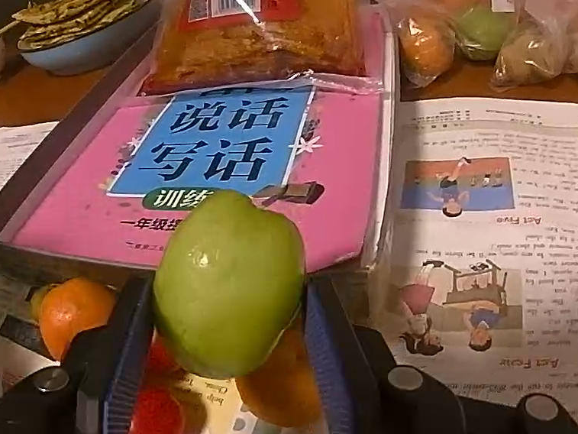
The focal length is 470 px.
If you swept your gaze across the photo from one side edge to the other, which edge, left or right, should you start from to reach the red tomato @ x=156, y=428 as early as possible?
Answer: left
If detections are sorted by top-left-origin y in descending order, which comes first, the paler green fruit @ x=228, y=280 or the red tomato @ x=156, y=428?
Answer: the red tomato
Does a band rising from the image's bottom edge touch the paler green fruit @ x=228, y=280 before it touches the red tomato @ x=156, y=428?
Answer: no
